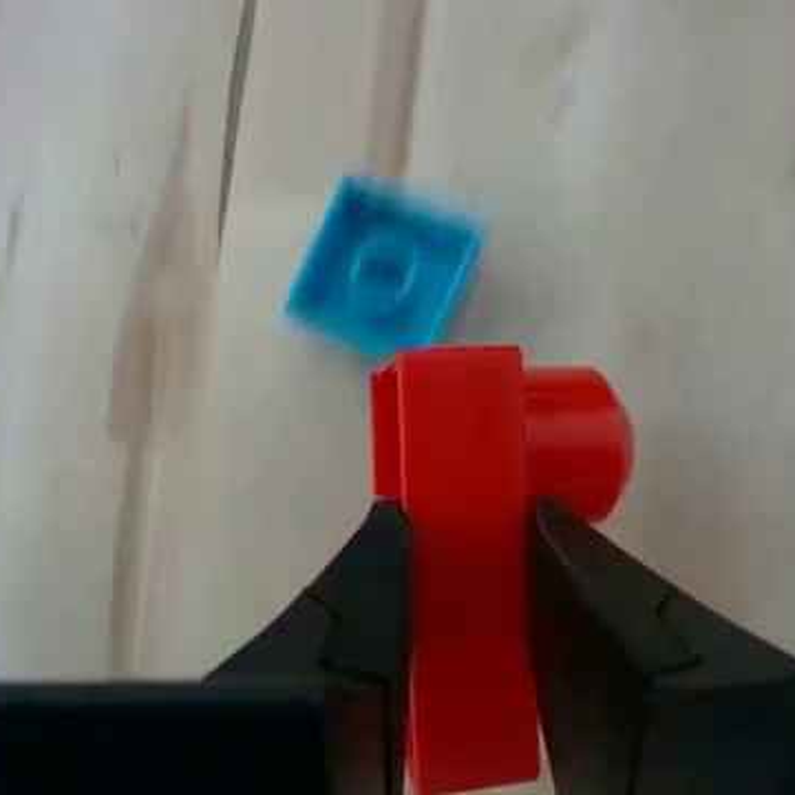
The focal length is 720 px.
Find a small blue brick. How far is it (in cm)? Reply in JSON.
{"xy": [387, 266], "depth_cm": 14.0}
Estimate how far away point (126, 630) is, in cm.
16.5
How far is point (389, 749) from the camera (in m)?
0.060
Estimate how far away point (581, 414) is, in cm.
10.8
